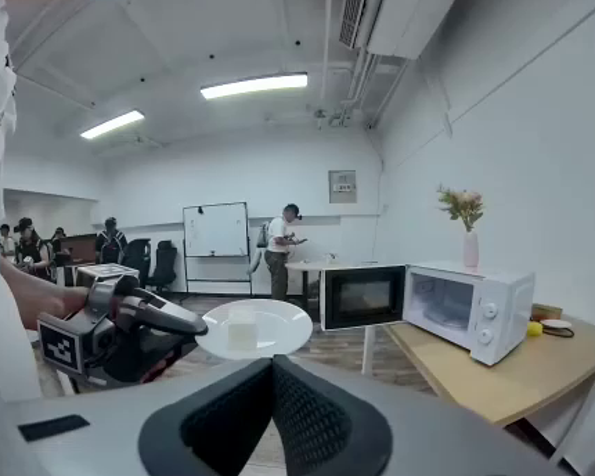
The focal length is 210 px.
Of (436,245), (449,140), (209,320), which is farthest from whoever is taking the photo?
(436,245)

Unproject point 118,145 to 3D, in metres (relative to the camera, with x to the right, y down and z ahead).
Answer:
(-3.536, -1.949, 3.188)

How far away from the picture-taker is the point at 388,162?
313.6cm

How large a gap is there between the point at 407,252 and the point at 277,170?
2302mm

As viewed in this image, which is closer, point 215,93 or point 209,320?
point 209,320

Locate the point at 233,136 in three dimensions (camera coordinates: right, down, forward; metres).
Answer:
(-1.081, -1.787, 3.362)

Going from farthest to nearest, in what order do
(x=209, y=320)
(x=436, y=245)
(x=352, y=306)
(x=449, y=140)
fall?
(x=436, y=245) → (x=449, y=140) → (x=352, y=306) → (x=209, y=320)

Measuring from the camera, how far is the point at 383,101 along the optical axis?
8.831 ft

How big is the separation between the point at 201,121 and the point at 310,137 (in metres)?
1.86

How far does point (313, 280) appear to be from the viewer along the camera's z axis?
3.00m

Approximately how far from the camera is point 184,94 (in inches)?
97.50

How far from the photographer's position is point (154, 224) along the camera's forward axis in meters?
3.35

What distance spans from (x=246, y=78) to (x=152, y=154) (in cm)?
263.1

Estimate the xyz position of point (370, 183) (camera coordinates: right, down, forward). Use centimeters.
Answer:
(121.4, -91.3, 341.4)

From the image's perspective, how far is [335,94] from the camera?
8.921 ft

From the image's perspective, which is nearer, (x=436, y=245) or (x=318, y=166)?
(x=436, y=245)

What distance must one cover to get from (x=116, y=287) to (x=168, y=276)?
145.57 inches

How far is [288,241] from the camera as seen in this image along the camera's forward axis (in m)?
2.82

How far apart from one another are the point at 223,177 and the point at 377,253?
9.408 feet

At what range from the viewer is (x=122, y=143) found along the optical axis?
3157 mm

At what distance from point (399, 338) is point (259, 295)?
2858mm

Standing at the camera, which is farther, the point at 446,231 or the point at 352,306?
the point at 446,231

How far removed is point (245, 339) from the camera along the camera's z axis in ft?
0.73
